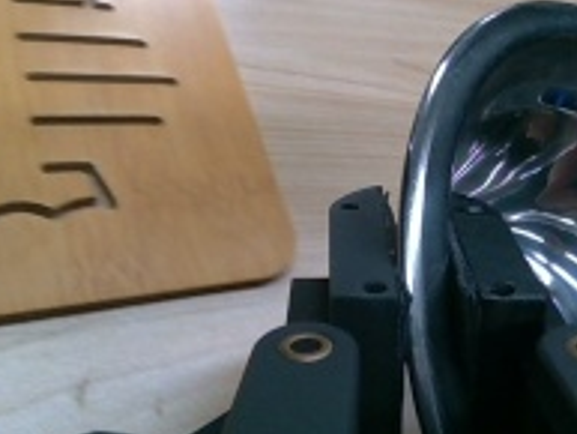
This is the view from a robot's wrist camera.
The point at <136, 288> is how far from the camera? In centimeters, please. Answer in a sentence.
Seen from the camera, the point at <136, 288> lies at a depth of 16.1 centimeters.
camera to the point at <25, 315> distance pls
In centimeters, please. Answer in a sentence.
In this image, the depth of the point at <25, 315> is roughly 15.1 centimeters.
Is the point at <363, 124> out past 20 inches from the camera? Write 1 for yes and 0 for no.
0
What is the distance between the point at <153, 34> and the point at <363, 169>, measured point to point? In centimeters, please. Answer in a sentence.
The direct distance between the point at <153, 34> and the point at <363, 169> works out to 7.9 centimeters.
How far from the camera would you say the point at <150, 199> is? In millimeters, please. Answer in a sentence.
The range from the camera to the point at <150, 199> is 176 millimeters.
